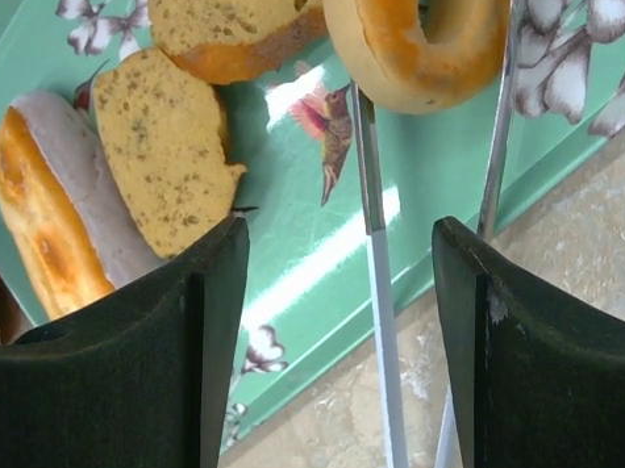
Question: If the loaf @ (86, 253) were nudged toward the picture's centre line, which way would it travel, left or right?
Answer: Right

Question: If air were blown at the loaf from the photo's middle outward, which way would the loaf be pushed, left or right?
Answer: Left

